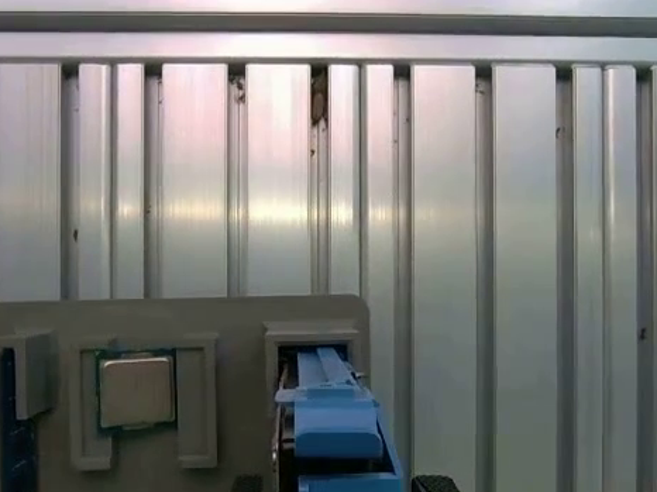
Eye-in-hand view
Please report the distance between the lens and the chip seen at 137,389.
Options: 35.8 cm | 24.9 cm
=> 24.9 cm
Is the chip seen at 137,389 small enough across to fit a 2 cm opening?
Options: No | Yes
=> No
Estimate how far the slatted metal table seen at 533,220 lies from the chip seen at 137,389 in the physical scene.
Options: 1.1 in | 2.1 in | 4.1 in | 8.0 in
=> 8.0 in
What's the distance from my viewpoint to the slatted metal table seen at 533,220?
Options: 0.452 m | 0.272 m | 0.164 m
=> 0.272 m
